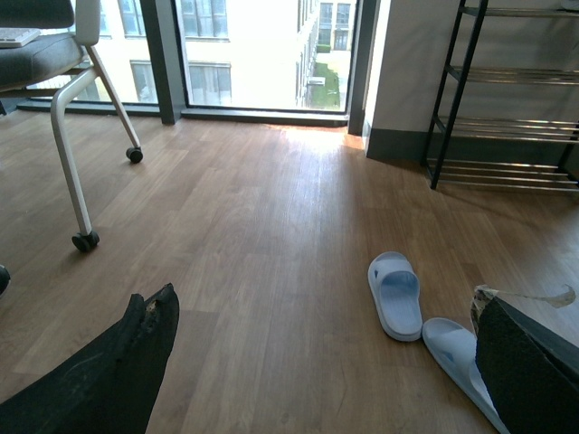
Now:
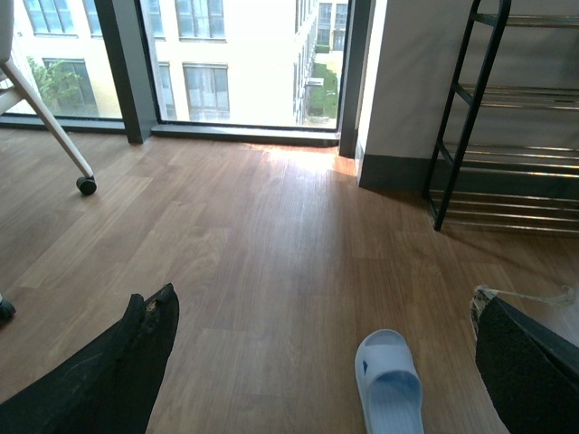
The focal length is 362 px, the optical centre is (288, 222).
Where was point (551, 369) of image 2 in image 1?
on the gripper
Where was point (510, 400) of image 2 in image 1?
on the gripper
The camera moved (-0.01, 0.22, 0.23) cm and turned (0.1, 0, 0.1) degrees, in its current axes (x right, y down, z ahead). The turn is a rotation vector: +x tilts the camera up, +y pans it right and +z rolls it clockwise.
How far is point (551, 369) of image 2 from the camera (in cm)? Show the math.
Match in image 1: it moves with the camera, so can't triangulate
Depth by eye ≈ 7.2 cm
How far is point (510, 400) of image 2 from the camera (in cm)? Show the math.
Match in image 1: it moves with the camera, so can't triangulate
Depth by eye ≈ 8.2 cm
